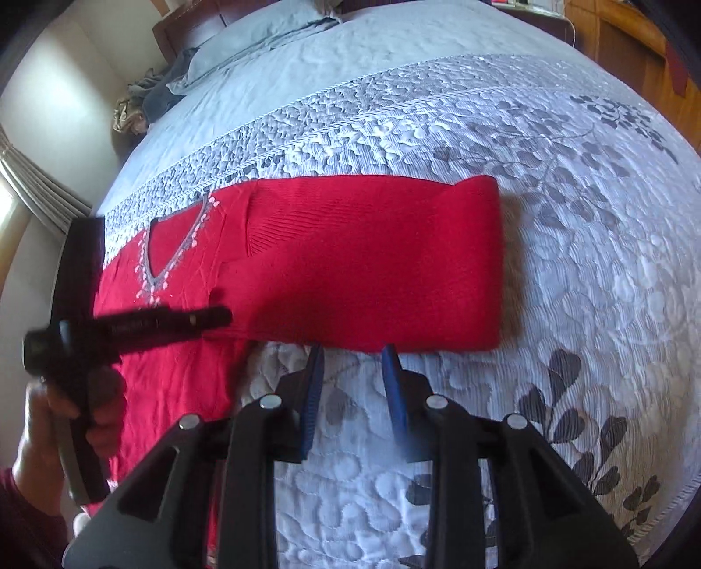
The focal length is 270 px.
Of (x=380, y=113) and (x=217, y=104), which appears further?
(x=217, y=104)

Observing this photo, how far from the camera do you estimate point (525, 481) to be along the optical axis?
0.146 ft

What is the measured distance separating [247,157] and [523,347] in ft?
1.440

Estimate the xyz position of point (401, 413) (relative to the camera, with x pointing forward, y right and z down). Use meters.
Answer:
(0.078, 0.016, 0.040)

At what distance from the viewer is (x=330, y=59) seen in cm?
47.5

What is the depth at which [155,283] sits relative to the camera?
0.322 metres

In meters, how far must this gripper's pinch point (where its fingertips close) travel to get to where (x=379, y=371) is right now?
0.039

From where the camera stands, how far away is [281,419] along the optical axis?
0.075 metres

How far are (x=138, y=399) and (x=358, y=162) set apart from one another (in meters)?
0.374

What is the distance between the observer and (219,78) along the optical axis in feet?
2.475

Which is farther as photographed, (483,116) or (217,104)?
(217,104)

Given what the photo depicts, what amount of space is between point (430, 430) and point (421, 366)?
0.085 meters

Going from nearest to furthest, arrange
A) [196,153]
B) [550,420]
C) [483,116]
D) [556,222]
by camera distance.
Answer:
1. [550,420]
2. [556,222]
3. [483,116]
4. [196,153]

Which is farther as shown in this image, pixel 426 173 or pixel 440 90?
pixel 440 90

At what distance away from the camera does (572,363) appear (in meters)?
0.116

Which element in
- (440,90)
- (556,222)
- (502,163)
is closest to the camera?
(556,222)

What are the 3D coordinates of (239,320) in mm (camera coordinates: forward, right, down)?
(215, -95, 27)

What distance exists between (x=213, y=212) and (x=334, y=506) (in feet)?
1.201

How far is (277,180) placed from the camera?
30.3cm

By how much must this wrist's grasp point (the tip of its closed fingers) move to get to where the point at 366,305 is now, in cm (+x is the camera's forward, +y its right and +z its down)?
(4.5, 0.8, -2.5)

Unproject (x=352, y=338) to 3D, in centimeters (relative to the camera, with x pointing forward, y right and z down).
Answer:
(17.1, 0.1, 3.2)

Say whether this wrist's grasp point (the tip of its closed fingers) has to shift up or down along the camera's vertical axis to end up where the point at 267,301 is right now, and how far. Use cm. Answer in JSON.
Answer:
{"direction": "up", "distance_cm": 2.6}

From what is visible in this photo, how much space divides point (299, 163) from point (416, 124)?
0.496 feet

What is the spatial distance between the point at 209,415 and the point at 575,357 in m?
0.274

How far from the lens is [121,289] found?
13.87 inches

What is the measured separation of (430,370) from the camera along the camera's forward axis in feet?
0.489

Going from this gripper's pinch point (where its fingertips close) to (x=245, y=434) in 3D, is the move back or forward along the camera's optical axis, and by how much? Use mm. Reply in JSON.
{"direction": "back", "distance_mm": 65}
